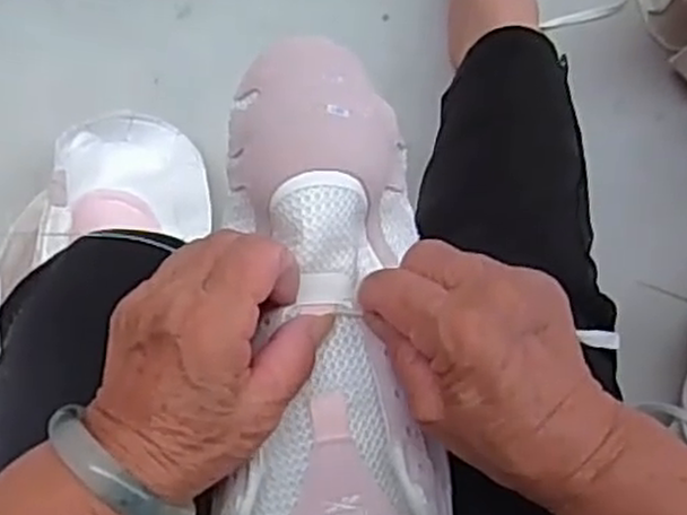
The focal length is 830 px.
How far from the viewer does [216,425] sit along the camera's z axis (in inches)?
12.01

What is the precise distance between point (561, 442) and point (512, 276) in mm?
65

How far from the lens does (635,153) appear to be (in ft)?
2.44

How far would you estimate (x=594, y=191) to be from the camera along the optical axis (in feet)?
2.50

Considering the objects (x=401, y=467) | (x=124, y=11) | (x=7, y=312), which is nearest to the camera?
(x=401, y=467)

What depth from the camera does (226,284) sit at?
30.7 cm

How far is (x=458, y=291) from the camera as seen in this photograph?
312mm

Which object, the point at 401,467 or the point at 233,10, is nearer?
the point at 401,467

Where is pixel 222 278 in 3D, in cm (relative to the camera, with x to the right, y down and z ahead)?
(-4.5, 0.8, 30.9)

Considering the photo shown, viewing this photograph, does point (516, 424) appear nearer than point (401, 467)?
Yes

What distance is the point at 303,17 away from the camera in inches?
29.37

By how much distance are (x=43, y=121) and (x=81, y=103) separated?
0.124ft

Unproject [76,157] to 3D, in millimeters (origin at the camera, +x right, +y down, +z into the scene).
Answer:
(-214, -80, 676)

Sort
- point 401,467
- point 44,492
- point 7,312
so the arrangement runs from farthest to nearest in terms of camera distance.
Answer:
point 7,312 > point 401,467 > point 44,492

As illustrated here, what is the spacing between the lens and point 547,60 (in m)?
0.59

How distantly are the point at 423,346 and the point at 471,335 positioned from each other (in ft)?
0.07

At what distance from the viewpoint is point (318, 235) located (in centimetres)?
35.2

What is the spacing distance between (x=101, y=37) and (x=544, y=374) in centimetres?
56.5

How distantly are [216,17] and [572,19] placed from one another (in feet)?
1.02

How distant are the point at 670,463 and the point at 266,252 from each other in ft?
0.55

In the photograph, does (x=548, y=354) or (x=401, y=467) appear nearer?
(x=548, y=354)

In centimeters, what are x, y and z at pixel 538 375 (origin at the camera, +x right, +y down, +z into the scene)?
(7.2, 4.4, 30.4)

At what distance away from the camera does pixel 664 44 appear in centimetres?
73.4
